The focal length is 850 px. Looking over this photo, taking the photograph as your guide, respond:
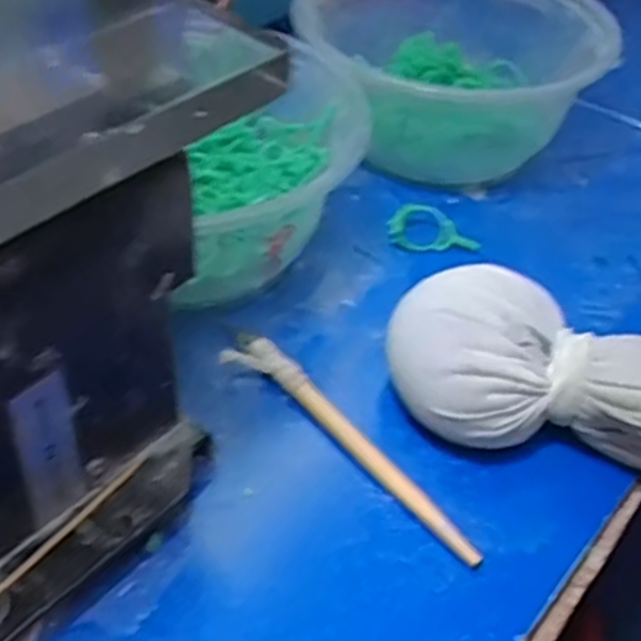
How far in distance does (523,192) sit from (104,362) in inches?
8.79

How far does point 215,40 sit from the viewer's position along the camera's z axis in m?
0.146

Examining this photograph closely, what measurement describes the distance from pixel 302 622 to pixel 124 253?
111 millimetres

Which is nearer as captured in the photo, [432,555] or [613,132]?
[432,555]

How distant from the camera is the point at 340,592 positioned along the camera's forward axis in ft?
0.770

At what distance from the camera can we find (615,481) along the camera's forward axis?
0.270 m

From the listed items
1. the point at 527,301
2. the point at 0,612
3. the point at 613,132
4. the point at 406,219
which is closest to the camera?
the point at 0,612

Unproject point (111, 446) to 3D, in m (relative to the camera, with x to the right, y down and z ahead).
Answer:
(-0.057, 0.034, 0.231)

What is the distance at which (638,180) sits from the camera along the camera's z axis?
0.391 m

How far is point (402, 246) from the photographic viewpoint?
1.120 ft

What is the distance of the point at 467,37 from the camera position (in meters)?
0.442

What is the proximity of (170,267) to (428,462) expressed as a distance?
0.111 m

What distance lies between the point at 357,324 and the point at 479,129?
0.317ft

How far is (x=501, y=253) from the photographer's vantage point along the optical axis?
1.132 feet

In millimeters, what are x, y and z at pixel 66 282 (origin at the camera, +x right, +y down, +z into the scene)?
(-54, -8, 179)

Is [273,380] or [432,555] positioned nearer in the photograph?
[432,555]

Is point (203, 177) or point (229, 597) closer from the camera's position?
point (229, 597)

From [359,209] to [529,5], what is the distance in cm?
13.2

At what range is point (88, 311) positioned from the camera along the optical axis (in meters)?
0.191

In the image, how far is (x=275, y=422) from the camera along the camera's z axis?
0.277 m

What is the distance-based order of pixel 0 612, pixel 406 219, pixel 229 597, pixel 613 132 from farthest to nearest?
1. pixel 613 132
2. pixel 406 219
3. pixel 229 597
4. pixel 0 612

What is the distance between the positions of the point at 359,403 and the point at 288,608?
7.7 cm

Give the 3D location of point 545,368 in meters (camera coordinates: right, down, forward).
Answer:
(0.069, 0.015, 0.261)
